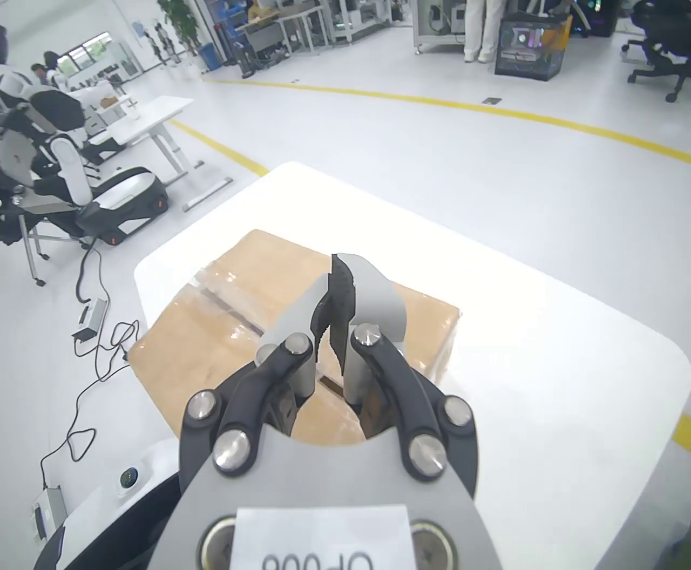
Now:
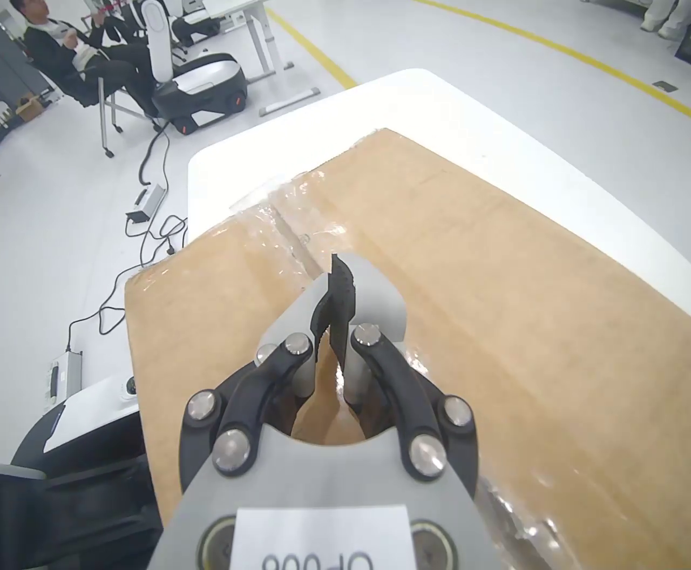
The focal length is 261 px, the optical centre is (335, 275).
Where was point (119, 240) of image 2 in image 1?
[70, 362]
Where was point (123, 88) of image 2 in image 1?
[45, 219]
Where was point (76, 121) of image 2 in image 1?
[1, 259]
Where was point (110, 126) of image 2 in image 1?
[37, 256]
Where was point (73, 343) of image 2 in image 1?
[48, 479]
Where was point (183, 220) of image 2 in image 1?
[132, 324]
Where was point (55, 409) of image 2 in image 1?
[54, 536]
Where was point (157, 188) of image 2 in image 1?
[99, 302]
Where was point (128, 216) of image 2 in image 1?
[75, 336]
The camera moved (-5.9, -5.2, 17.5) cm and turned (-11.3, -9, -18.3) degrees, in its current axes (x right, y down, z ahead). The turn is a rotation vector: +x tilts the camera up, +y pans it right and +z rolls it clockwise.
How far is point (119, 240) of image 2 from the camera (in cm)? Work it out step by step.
Same point in image 1: (70, 362)
Lens distortion: too large to triangulate
Depth by eye ≈ 143.1 cm
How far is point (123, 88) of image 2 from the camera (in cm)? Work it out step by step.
Same point in image 1: (45, 219)
Lens distortion: too large to triangulate
Depth by eye ≈ 168.9 cm
